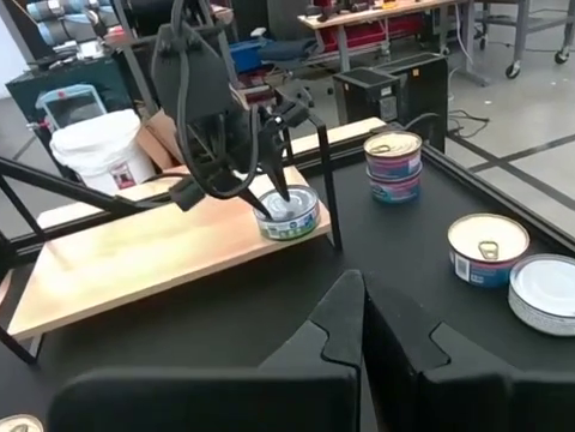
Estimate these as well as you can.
**Question:** How far does the tin @ (292, 216) lie from the point of view of this shot in cm? Digits only.
**Answer:** 48.4

**Question:** For the spot at (385, 301) and the spot at (176, 298), which is farther from the camera?
**Answer:** spot at (176, 298)

**Question:** Find out if the spot at (35, 65) is farther than 130 cm from the camera
True or false?
**Answer:** true

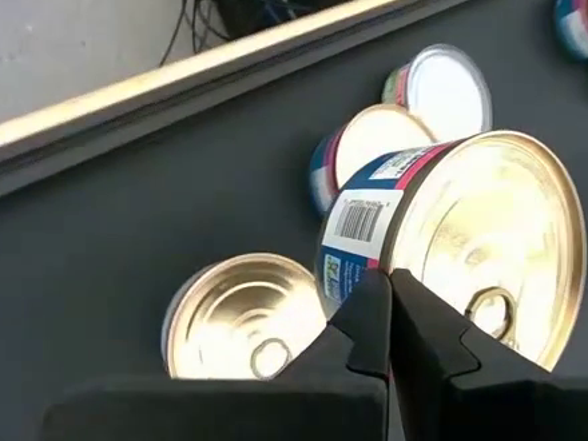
**Question:** How far does the gold-topped tin @ (476, 249) lie from the point of view of this shot in cm? Digits only.
**Answer:** 12.4

**Question:** For the spot at (332, 110) and the spot at (503, 26), which is farther from the camera?
**Answer:** spot at (503, 26)

**Question:** Find out if the spot at (186, 35) is farther than 60 cm from the camera
True or false?
**Answer:** true

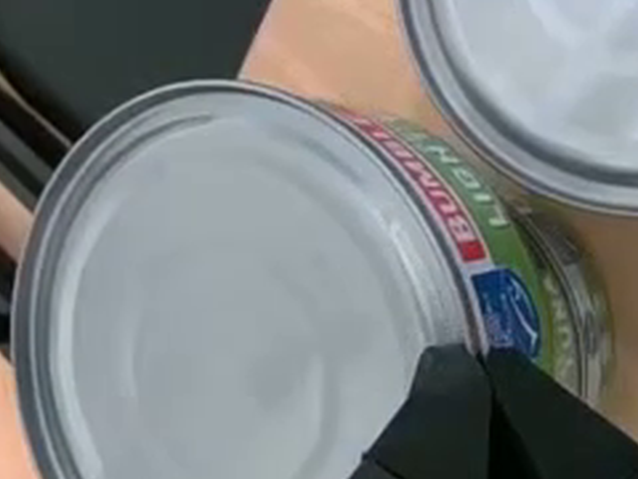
**Question:** How far does the spot at (551, 179) lie from the point of view of this shot in cm? Digits only.
**Answer:** 13.7

**Question:** For the spot at (602, 240) and the spot at (126, 440), which is farther from the camera?
**Answer:** spot at (602, 240)

**Question:** Find out if the spot at (309, 437) is farther than 29 cm from the camera
True or false?
**Answer:** false

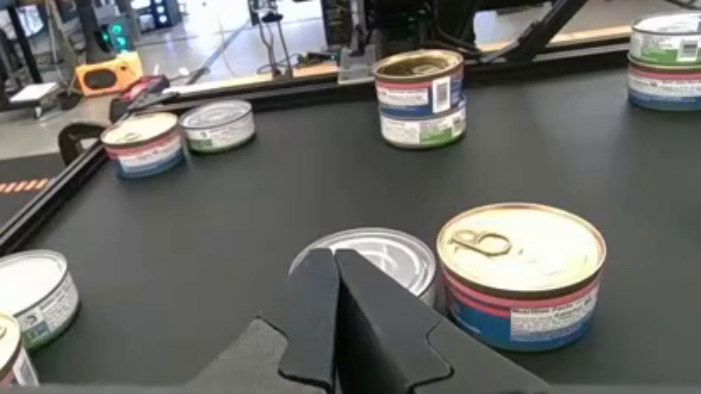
**Question:** How far does the silver-topped tin @ (392, 252) lie from the point of view of this shot in cm? Digits only.
**Answer:** 34.2

**Question:** For the spot at (684, 243) and the spot at (596, 151), which is farther from the camera?
**Answer:** spot at (596, 151)

**Question:** Find out if the gold-topped tin @ (521, 274) is farther than 20 cm from the camera
True or false?
**Answer:** true

